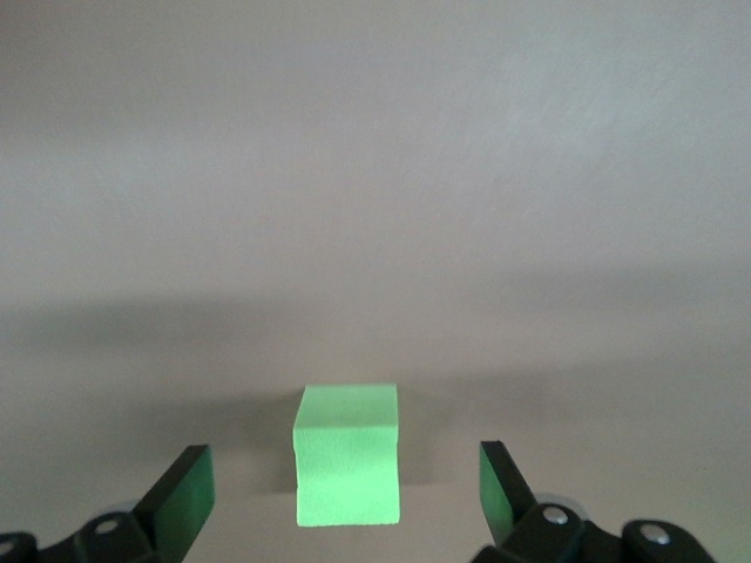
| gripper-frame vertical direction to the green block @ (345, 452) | down |
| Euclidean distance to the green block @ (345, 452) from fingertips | 9.4 centimeters |
